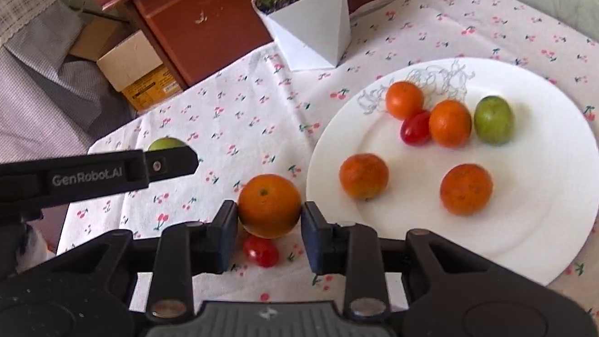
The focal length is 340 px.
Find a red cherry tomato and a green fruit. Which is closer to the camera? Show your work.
Red cherry tomato: pixel (415, 127), depth ≈ 21.6 cm
Green fruit: pixel (493, 119), depth ≈ 17.9 cm
Depths: 17.9 < 21.6
Answer: green fruit
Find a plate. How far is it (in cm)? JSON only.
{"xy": [545, 233], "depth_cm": 13.2}
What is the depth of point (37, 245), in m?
0.143
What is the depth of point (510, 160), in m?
0.178
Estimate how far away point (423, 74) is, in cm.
25.8
